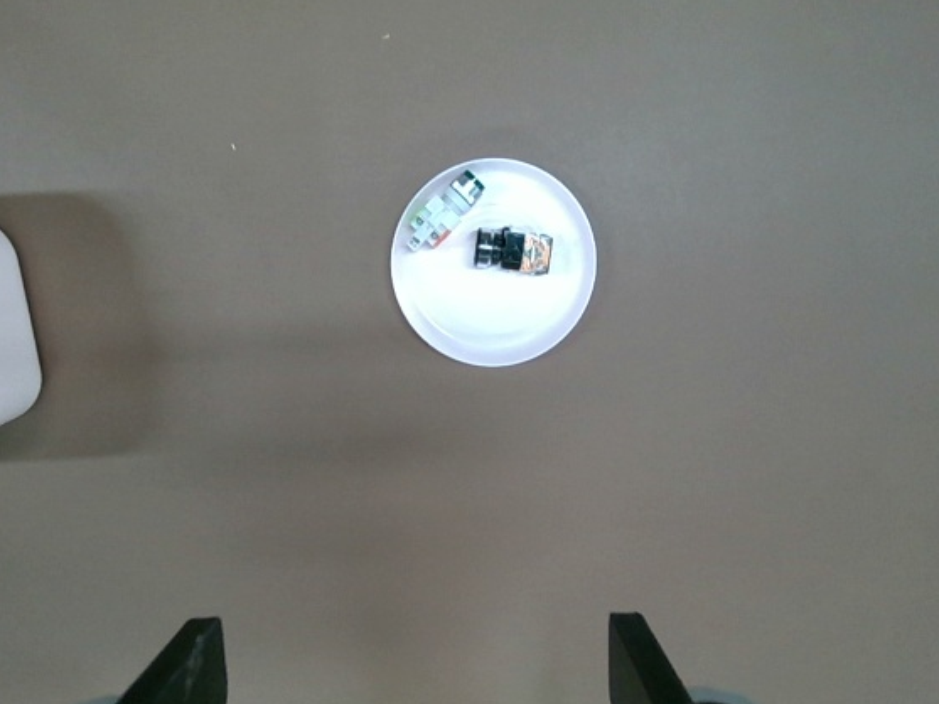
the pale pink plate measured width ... 186 mm
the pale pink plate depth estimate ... 614 mm
